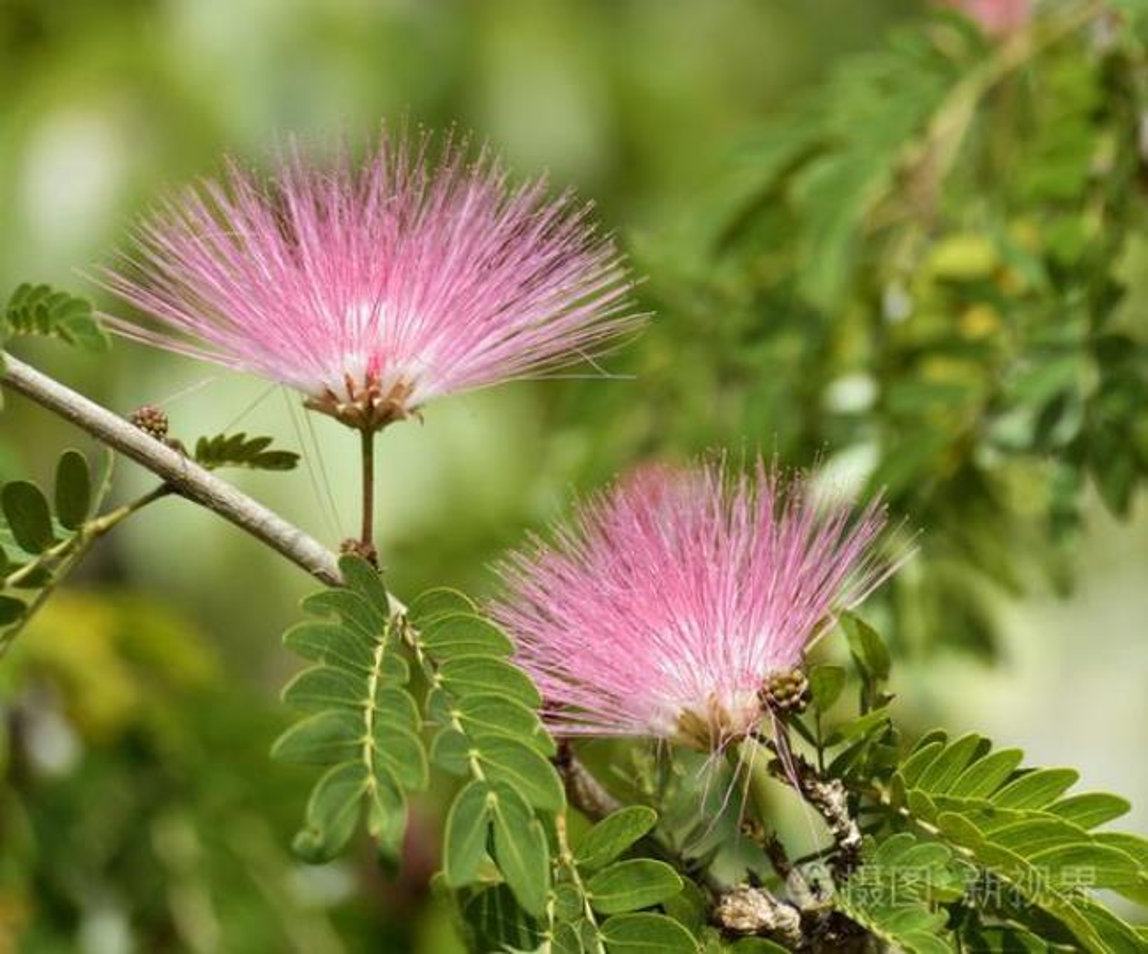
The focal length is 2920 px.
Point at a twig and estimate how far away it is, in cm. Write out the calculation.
Pixel: (818, 799)
Edges: (774, 723), (859, 861)
Span in the image = √((859 - 774)² + (861 - 723)²) = 162 px
Real span ≈ 1.9 cm
Distance from the camera = focal length × real span / span in the image = 2920 × 1.9 / 162 = 34.2 cm
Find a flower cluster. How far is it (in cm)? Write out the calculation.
Pixel: (686, 598)
Edges: (520, 661), (883, 523)
Span in the image = √((883 - 520)² + (661 - 523)²) = 388 px
Real span ≈ 4.7 cm
Distance from the camera = focal length × real span / span in the image = 2920 × 4.7 / 388 = 35.4 cm
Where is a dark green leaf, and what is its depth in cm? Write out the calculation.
Pixel: (520, 850)
Edges: (502, 785), (537, 914)
Span in the image = √((537 - 502)² + (914 - 785)²) = 134 px
Real span ≈ 1.5 cm
Distance from the camera = focal length × real span / span in the image = 2920 × 1.5 / 134 = 32.7 cm
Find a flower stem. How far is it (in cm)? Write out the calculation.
Pixel: (368, 492)
Edges: (368, 428), (368, 553)
Span in the image = 553 - 428 = 125 px
Real span ≈ 1.5 cm
Distance from the camera = focal length × real span / span in the image = 2920 × 1.5 / 125 = 35.0 cm
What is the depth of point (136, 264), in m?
0.363
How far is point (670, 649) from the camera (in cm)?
35.1
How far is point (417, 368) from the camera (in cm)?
36.1
